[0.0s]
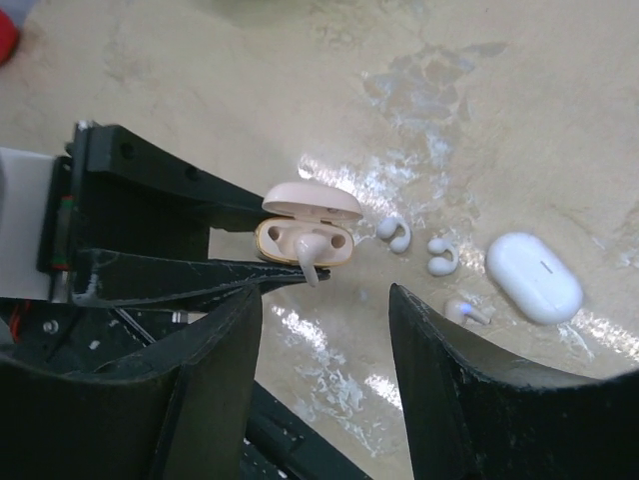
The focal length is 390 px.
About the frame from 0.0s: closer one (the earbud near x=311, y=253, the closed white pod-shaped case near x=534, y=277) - the earbud
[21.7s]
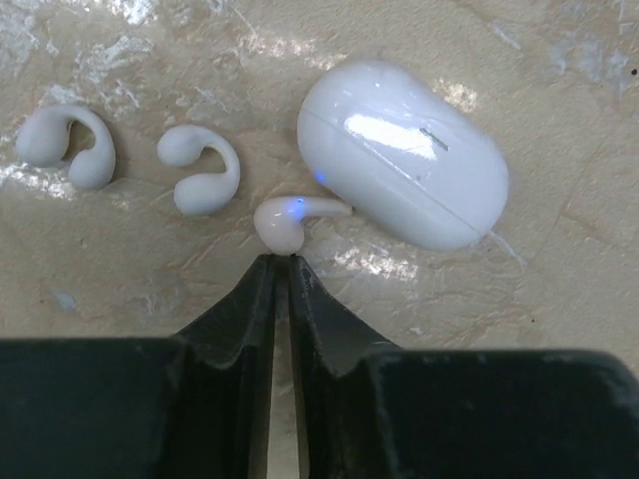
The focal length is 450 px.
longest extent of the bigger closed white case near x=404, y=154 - 0.065 meters
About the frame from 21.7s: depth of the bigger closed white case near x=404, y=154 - 0.121 meters
